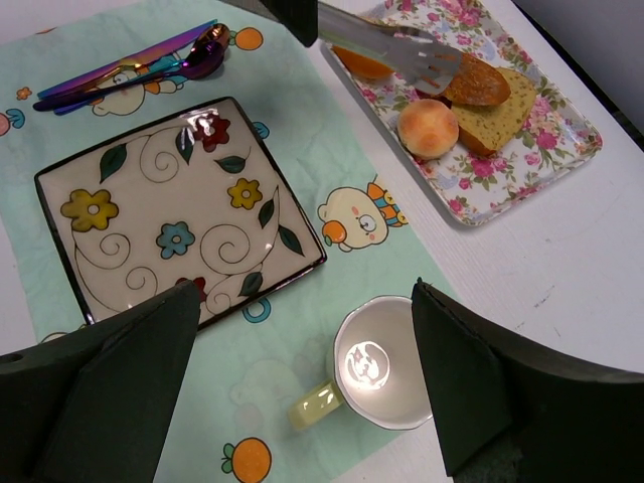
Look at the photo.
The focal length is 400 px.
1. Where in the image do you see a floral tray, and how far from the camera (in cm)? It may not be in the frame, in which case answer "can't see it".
(526,173), 43.5 cm
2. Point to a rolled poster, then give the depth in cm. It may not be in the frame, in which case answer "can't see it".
can't see it
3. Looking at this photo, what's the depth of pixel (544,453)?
6.8 cm.
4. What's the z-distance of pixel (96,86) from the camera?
43.2 cm.
